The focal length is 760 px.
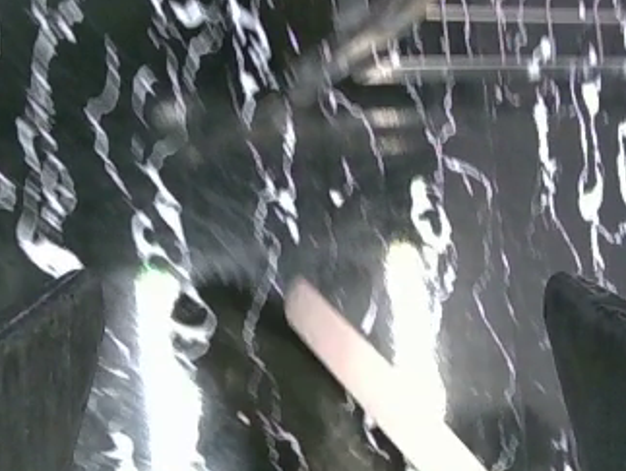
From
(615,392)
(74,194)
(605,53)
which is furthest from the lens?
(605,53)

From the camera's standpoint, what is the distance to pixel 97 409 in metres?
0.385

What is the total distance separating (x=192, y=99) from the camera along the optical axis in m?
0.414

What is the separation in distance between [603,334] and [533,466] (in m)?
0.394

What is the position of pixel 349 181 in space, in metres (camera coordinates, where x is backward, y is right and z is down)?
(-0.446, 0.022, -0.032)

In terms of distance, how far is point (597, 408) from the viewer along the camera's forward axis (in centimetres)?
12.2

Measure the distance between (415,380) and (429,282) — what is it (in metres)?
0.059

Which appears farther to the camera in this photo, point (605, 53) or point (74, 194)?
point (605, 53)

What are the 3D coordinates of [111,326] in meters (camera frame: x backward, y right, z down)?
(-0.391, -0.102, 0.046)

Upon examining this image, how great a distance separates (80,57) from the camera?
393 mm

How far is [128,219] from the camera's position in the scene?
0.397m

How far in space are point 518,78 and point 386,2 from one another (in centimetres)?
21.4

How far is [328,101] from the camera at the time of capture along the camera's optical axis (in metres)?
0.444

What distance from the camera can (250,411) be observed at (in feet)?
1.360

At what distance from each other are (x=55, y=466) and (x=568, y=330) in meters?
0.091

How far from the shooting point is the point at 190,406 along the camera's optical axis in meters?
0.403

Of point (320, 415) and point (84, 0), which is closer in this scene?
point (84, 0)

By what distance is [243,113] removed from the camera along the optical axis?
1.392ft

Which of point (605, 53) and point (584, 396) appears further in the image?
point (605, 53)

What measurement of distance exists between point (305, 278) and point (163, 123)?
0.116 meters

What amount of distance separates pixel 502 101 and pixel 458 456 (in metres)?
0.300

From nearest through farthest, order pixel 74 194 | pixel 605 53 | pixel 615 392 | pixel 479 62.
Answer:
pixel 615 392 < pixel 74 194 < pixel 479 62 < pixel 605 53

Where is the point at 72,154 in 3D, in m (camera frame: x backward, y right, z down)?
(-0.389, -0.123, -0.042)
